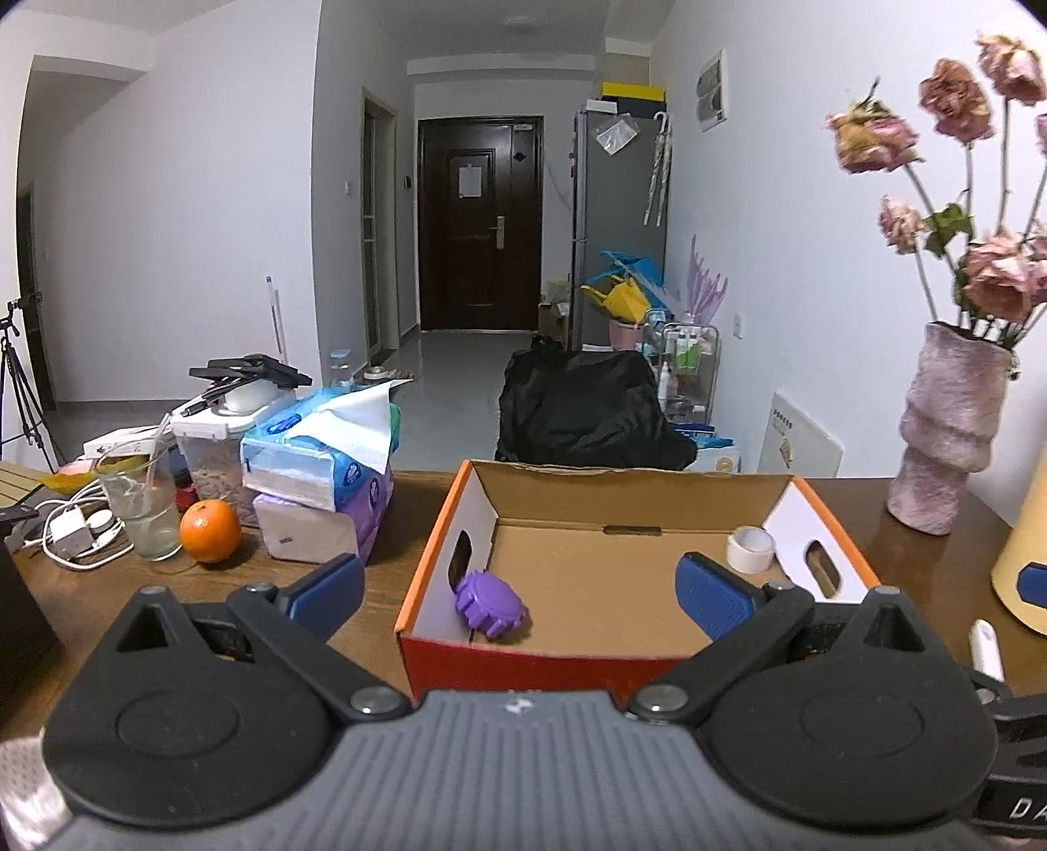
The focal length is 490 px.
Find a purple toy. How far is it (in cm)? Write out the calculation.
Position in the image: (493, 603)
Endpoints: (464, 577), (510, 631)
Apparent size = sqrt((510 - 464)**2 + (631 - 577)**2) = 71 px
Real size ~ 5.0 cm
Distance = focal length * real size / apparent size = 490 * 5.0 / 71 = 34.5 cm
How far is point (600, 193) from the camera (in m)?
2.60
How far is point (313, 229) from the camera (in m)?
2.31
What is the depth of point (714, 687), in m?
0.06
